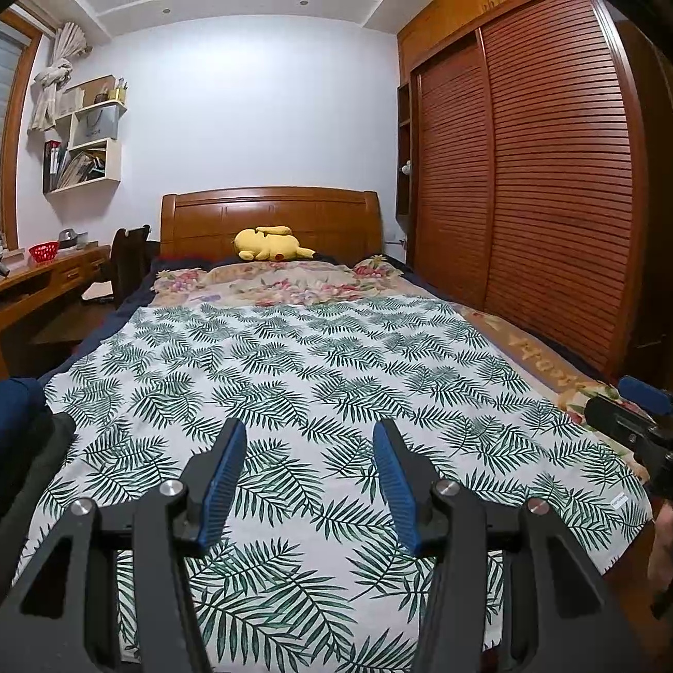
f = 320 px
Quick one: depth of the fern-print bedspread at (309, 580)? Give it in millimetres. 268
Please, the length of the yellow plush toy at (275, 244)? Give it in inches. 14.6
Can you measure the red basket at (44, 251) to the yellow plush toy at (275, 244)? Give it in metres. 1.412
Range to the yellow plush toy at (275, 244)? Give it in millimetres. 1753
